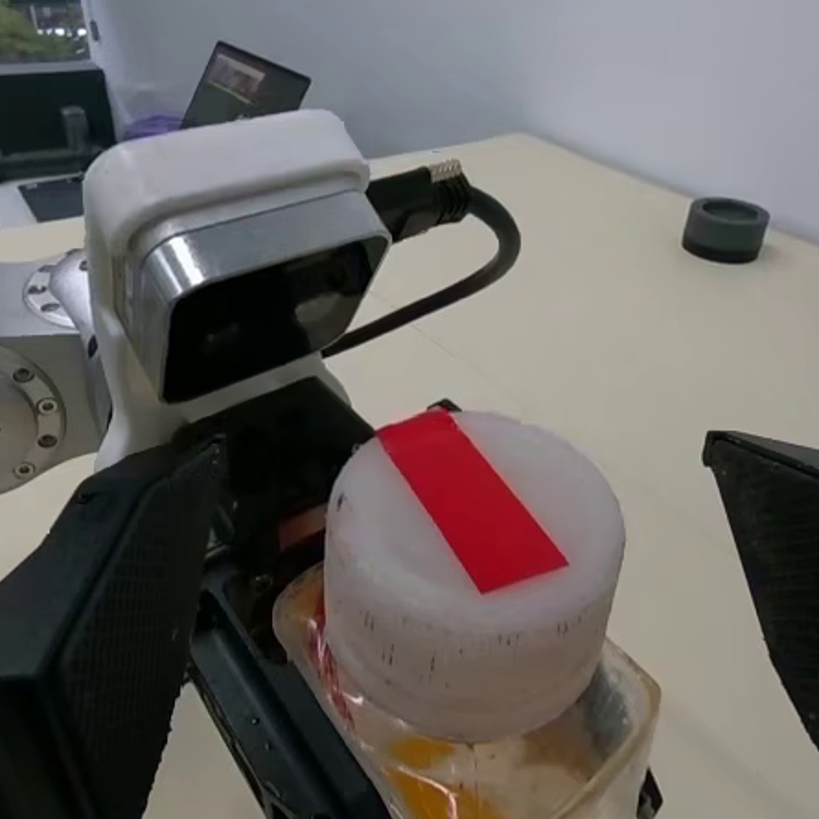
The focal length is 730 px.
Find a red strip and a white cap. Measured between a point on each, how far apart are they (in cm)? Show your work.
Red strip: pixel (499, 542), depth ~ 8.8 cm
White cap: pixel (470, 663), depth ~ 8.3 cm
Gap across the image ~ 1.4 cm
Depth gap = 8.8 - 8.3 = 0.5 cm
Total distance = sqrt(gap across the image**2 + depth gap**2) = sqrt(1.4**2 + 0.5**2) = 1.5 cm
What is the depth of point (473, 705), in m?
0.087
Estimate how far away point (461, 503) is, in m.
0.092
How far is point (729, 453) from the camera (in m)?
0.099
